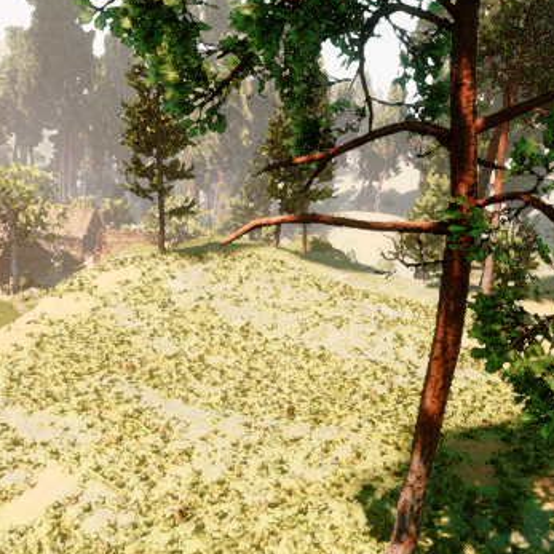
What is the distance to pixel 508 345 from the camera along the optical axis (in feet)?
19.2

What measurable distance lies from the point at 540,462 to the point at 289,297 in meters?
21.8

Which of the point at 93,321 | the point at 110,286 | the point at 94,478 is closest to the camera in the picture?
the point at 94,478

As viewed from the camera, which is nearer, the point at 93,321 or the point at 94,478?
the point at 94,478

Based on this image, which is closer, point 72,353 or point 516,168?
point 516,168

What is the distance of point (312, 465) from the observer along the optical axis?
17.5 m

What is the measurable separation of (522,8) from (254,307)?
29294mm

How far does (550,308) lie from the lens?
38.4 meters

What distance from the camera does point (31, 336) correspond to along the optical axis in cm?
2874

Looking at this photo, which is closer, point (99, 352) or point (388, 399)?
point (388, 399)

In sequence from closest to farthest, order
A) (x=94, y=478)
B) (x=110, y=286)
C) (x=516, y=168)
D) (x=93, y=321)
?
1. (x=516, y=168)
2. (x=94, y=478)
3. (x=93, y=321)
4. (x=110, y=286)

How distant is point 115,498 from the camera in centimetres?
1825

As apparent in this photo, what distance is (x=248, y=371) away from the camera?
28948 millimetres

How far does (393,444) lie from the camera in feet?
60.0

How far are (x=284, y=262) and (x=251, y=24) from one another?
112 ft

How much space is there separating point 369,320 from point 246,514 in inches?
788

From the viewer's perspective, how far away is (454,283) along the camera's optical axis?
772cm

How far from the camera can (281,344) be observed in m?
31.6

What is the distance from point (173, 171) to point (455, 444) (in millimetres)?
28910

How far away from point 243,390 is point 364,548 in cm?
1330

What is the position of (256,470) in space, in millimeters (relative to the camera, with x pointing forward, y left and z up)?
(17739, 688, -6936)

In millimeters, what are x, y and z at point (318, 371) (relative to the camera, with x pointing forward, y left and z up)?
(28575, -2458, -5470)

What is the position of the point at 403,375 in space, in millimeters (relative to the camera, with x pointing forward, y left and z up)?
(27317, -7082, -5584)
